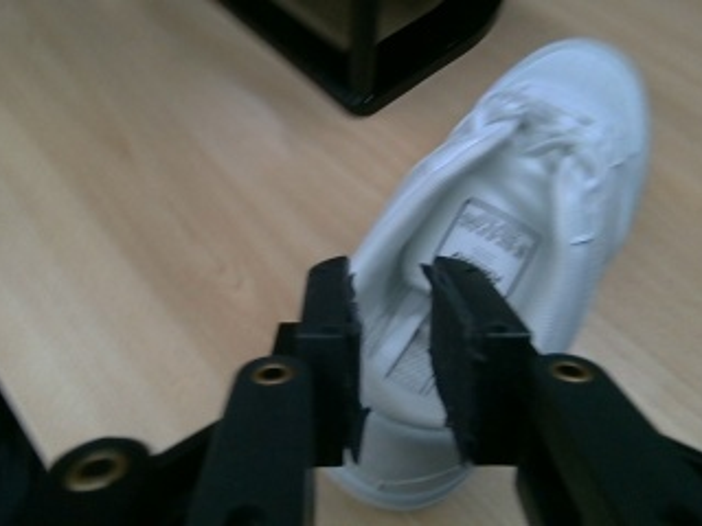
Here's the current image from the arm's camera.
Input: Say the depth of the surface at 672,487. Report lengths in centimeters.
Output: 4.8 cm
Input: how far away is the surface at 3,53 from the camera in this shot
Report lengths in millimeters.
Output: 342 mm
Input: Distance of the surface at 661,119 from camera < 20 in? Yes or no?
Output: yes
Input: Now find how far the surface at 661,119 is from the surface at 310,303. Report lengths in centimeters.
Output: 33.1 cm
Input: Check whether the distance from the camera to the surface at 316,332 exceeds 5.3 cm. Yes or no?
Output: yes
